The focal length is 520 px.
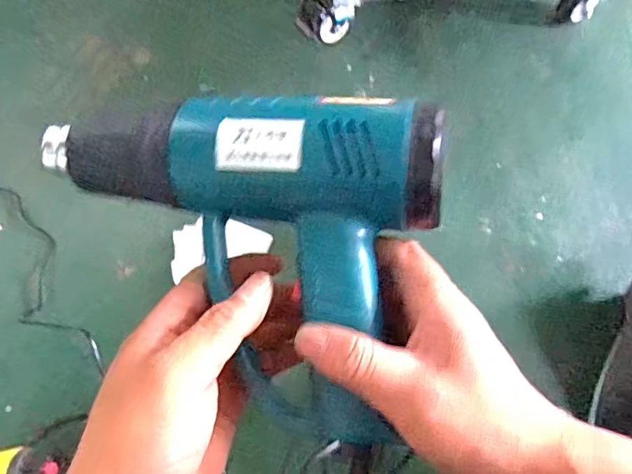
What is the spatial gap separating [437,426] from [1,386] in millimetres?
706

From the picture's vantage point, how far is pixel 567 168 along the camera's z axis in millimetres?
764

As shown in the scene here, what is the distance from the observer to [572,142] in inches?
30.69

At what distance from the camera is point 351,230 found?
28.7 cm

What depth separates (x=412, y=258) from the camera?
283 mm

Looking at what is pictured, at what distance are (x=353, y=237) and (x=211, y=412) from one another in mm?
116

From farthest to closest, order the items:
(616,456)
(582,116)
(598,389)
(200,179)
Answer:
(582,116), (598,389), (200,179), (616,456)

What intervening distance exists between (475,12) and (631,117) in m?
0.324

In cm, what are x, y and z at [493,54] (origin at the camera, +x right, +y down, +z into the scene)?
(30.4, -31.3, 86.2)

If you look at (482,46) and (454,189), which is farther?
(482,46)

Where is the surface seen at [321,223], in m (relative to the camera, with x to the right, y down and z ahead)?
(0.004, -0.008, 0.291)

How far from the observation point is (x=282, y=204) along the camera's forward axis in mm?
296

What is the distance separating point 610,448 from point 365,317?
13.3 centimetres

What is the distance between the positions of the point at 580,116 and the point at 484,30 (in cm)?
23.2

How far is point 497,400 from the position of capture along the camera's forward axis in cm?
23.8

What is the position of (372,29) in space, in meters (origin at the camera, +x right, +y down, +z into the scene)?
(0.101, -0.363, 0.898)

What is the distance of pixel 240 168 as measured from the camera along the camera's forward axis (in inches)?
11.08

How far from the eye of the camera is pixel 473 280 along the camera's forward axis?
736mm

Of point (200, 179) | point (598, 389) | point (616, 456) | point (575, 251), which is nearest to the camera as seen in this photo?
point (616, 456)

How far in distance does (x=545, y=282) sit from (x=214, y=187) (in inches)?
22.60

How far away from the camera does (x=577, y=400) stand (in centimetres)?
65.0

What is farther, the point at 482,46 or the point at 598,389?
the point at 482,46

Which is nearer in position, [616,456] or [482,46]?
[616,456]
